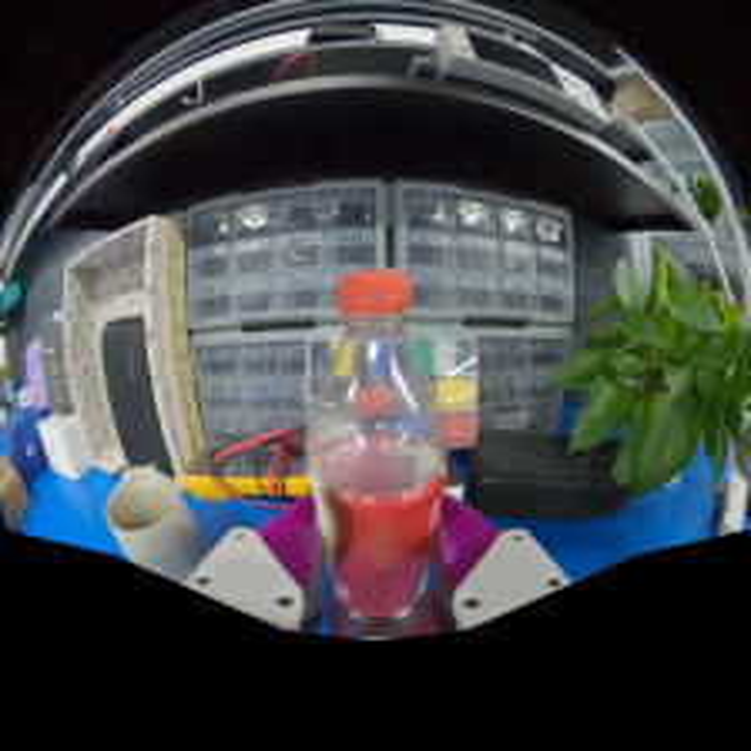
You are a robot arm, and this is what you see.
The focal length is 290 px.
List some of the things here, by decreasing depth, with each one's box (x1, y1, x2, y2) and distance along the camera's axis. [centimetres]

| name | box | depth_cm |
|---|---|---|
| clear plastic drawer cabinet | [476, 329, 570, 432] | 38.2 |
| clear plastic drawer cabinet | [191, 332, 305, 446] | 36.5 |
| clear plastic drawer cabinet | [392, 181, 573, 325] | 34.0 |
| clear plastic drawer cabinet | [188, 181, 389, 332] | 32.9 |
| yellow multimeter | [181, 446, 312, 503] | 29.8 |
| black case | [466, 429, 630, 520] | 24.8 |

